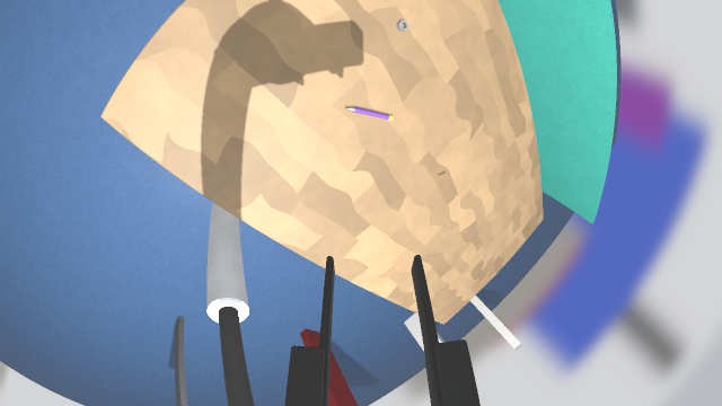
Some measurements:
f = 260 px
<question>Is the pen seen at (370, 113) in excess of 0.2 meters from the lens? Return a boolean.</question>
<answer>true</answer>
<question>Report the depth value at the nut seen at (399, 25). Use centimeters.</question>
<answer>32.6 centimeters</answer>
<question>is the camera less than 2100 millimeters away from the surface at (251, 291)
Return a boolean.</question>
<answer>true</answer>
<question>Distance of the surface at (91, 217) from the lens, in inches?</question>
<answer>29.7 inches</answer>
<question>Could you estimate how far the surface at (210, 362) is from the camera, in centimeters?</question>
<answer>156.1 centimeters</answer>
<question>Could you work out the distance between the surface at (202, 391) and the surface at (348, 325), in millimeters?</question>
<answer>1701 millimeters</answer>
